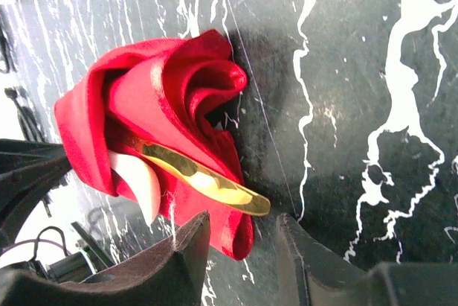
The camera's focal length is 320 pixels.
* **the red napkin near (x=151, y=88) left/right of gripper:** left
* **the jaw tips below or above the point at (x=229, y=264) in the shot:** above
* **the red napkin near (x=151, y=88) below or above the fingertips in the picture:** above
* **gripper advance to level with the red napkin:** 1.1 inches
